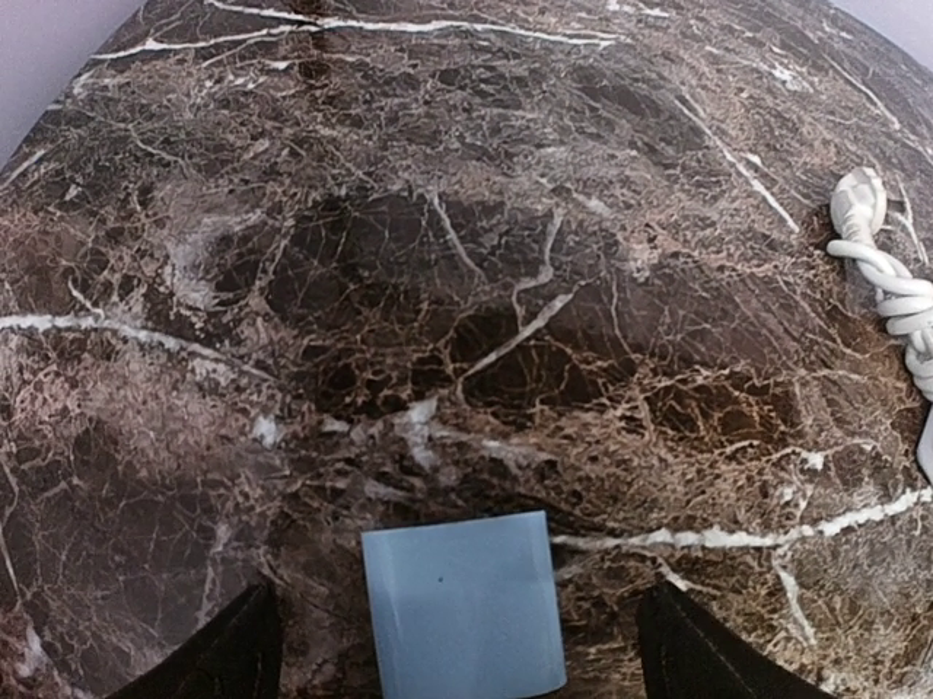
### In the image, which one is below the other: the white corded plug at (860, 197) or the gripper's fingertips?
The gripper's fingertips

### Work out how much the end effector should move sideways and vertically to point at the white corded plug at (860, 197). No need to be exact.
Right by 0.18 m / up by 0.08 m

